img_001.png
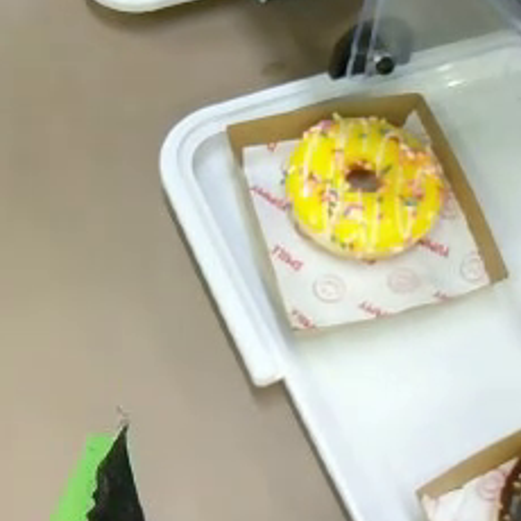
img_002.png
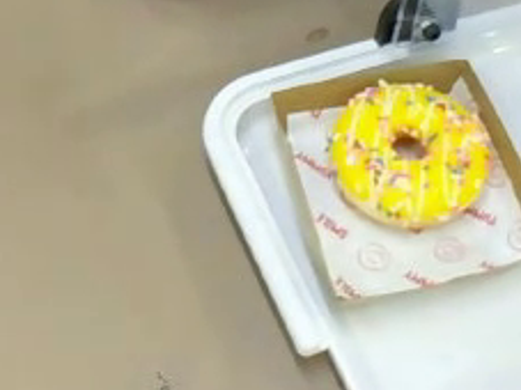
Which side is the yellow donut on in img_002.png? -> right
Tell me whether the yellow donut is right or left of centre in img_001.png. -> right
